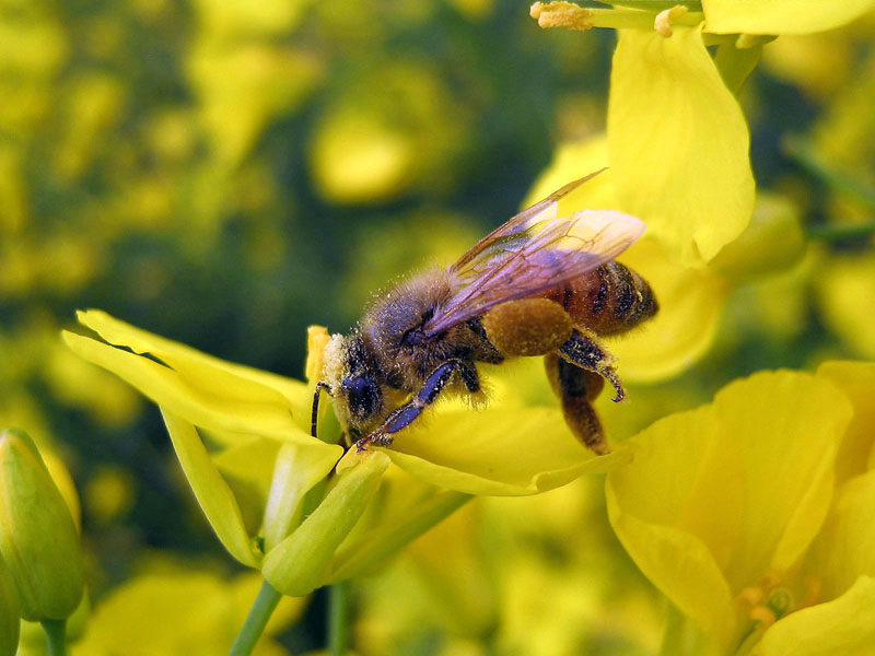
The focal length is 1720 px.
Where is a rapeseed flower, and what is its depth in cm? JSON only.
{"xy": [313, 472], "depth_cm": 6.1}
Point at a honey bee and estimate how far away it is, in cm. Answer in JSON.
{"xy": [493, 323], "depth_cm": 6.3}
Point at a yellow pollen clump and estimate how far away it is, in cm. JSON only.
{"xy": [527, 326], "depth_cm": 6.3}
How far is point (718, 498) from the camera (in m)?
0.064
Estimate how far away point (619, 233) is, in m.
0.060
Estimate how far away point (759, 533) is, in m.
0.065
